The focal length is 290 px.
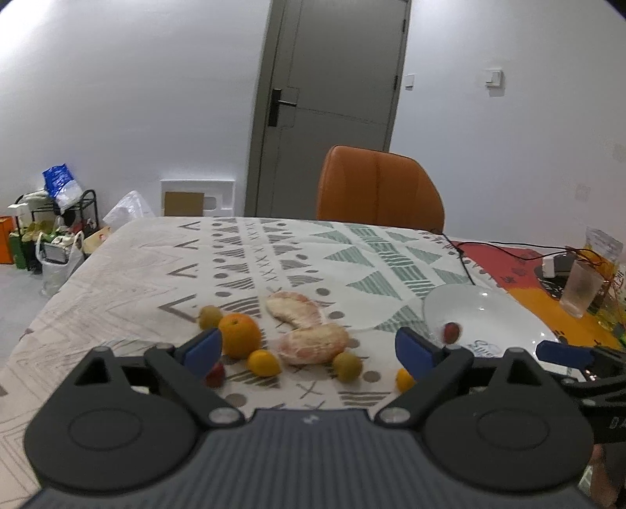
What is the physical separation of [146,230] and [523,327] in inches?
24.18

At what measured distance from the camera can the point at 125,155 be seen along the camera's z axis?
4.540ft

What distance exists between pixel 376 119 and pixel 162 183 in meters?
1.363

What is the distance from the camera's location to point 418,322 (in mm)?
331

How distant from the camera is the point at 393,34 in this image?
1402 millimetres

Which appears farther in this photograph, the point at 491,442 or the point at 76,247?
the point at 76,247

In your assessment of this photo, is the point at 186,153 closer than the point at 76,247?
No

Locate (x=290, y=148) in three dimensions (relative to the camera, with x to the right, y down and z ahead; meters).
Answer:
(-0.122, -0.664, 1.634)

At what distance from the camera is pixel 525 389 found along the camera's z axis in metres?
0.058

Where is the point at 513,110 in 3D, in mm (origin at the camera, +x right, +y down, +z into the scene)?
(790, -586, 809)

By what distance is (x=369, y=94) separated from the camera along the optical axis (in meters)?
1.577

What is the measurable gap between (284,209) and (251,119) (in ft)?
1.950

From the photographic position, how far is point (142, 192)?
151.2 cm

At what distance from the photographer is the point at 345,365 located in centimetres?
23.8

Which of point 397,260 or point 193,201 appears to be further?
point 193,201

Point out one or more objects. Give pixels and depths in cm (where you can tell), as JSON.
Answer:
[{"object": "kumquat", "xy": [264, 363], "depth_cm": 22.7}, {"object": "plastic cup", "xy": [580, 289]}, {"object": "orange chair", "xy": [379, 188], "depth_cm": 90.0}, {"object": "small green fruit", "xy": [348, 366], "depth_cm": 23.7}, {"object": "black cable", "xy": [465, 266]}, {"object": "small red fruit", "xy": [451, 332]}]

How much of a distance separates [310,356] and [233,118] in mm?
1581

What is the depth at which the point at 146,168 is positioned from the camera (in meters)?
1.458
